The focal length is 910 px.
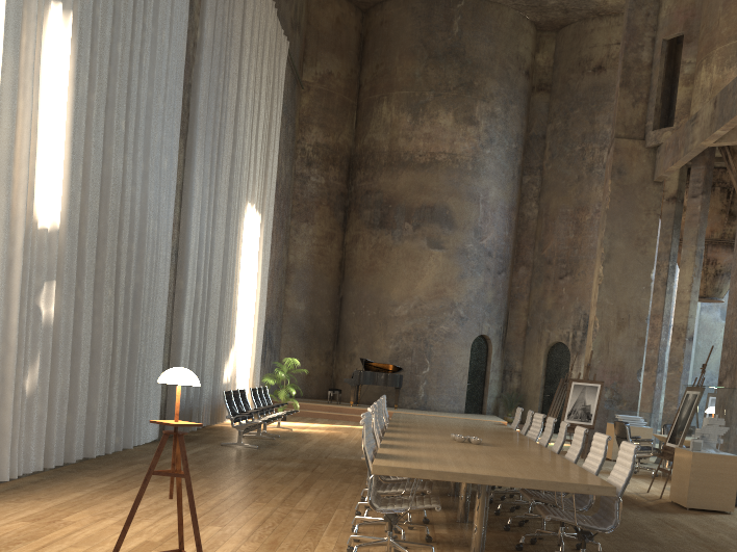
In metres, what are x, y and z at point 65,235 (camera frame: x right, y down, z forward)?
(-2.97, -0.37, 9.30)

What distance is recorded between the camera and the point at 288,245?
2613 cm

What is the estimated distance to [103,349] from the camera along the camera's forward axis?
416 inches

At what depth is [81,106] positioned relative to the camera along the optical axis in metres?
9.71

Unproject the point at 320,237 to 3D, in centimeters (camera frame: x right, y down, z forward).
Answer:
(-136, -105, 2668)

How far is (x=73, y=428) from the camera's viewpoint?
9640 millimetres

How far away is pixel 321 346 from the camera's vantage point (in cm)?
2667

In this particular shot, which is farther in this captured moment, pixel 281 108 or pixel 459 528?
pixel 281 108

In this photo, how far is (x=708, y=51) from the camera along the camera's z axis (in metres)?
16.8

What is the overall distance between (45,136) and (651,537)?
6.82 metres

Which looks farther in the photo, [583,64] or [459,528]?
[583,64]

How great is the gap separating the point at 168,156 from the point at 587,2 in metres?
16.4

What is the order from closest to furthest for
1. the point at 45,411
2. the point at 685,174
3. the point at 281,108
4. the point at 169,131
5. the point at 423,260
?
1. the point at 45,411
2. the point at 169,131
3. the point at 685,174
4. the point at 281,108
5. the point at 423,260

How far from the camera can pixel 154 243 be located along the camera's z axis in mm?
12370

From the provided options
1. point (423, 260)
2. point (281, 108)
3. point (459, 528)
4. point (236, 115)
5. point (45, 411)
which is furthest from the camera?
point (423, 260)

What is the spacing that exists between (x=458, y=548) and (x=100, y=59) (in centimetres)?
645

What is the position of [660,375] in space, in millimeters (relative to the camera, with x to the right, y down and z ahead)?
(6379, 2143, 19744)

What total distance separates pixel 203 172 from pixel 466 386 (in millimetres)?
12750

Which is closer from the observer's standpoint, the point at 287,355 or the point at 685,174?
the point at 685,174

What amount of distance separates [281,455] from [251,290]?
7129mm

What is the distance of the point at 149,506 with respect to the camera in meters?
7.83

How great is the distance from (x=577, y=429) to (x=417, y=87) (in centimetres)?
1904

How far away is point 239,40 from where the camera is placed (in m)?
17.2
